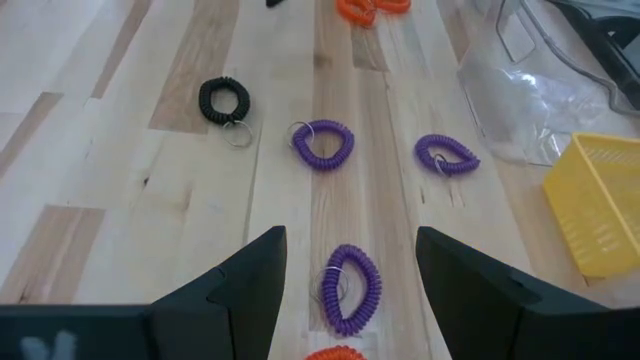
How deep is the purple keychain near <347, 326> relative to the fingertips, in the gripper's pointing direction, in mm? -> 56mm
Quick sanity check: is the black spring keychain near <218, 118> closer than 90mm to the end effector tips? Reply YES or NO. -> NO
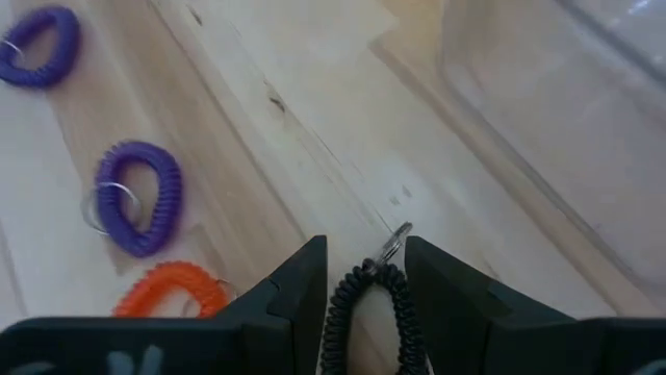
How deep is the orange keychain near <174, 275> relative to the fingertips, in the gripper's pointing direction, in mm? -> 20mm
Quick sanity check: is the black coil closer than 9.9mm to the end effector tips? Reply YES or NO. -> NO
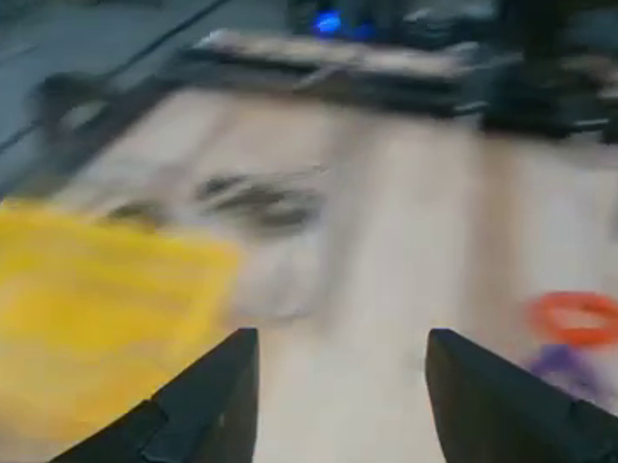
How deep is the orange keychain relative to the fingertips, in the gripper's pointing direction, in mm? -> 224mm
